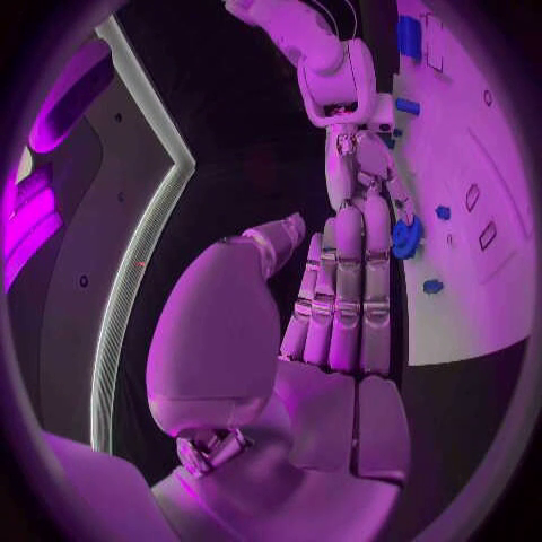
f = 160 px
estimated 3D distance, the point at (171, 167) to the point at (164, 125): 13.1 in
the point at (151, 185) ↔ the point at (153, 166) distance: 5.5 in
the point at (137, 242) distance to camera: 33.2 in
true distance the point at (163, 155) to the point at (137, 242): 27.1 in
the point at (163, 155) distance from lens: 40.4 in
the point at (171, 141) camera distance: 41.8 in
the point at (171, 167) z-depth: 44.6 in
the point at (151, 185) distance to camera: 38.1 in
